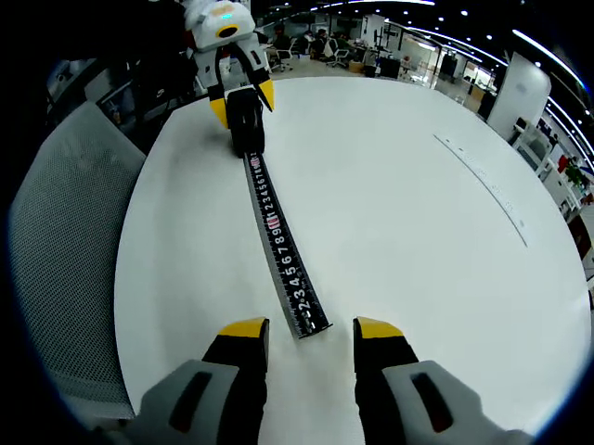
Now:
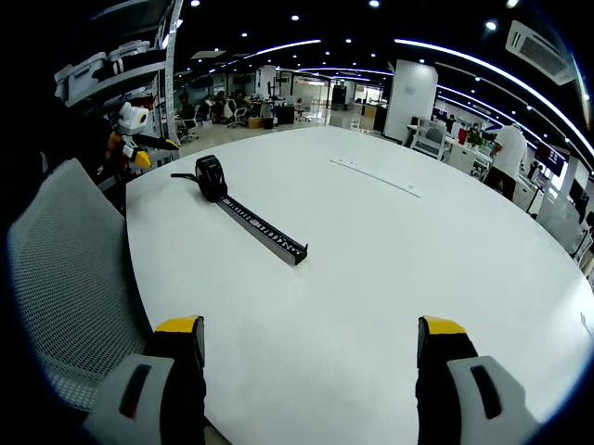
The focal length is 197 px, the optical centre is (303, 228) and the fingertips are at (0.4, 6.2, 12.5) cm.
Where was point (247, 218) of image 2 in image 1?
[264, 196]
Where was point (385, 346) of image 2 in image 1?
out of view
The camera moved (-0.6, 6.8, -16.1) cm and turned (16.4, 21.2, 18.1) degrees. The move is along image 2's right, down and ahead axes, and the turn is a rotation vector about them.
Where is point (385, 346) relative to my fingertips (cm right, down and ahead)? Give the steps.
Same point in image 1: out of view, so can't triangulate
Depth ≈ 17.8 cm
Right of the camera ≈ 9.1 cm
Down from the camera ≈ 13.2 cm
From the fingertips = (right, down, depth) − fingertips = (9.1, 13.2, 17.8) − (0.4, 6.2, 12.5) = (8.7, 7.0, 5.3) cm
Would closing now pinch that exact spot? no
